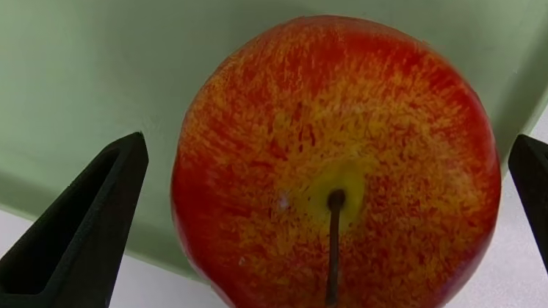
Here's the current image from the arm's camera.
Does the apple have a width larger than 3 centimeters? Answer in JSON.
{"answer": true}
